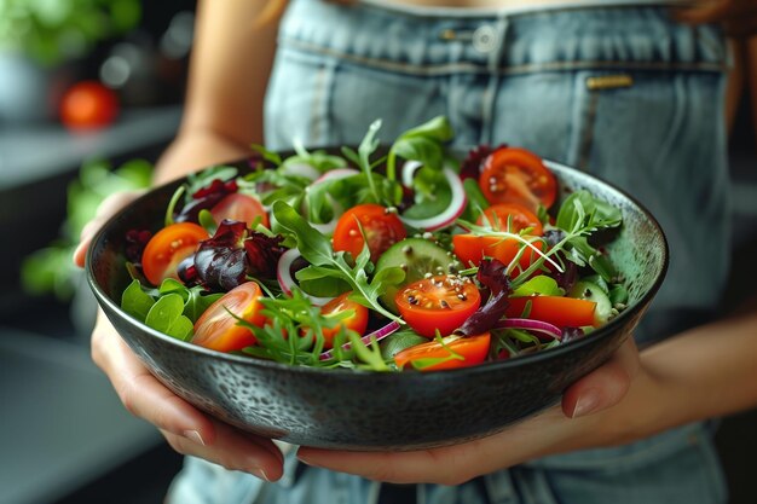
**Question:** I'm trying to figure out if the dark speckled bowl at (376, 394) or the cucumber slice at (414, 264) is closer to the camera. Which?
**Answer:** The dark speckled bowl

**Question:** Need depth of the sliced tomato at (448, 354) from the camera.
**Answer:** 54.7 cm

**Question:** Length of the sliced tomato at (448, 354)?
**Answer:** 4.1 cm

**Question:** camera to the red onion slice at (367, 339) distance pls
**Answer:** 57.7 cm

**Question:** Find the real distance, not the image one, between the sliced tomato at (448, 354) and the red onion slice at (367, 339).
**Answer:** 4.6 cm

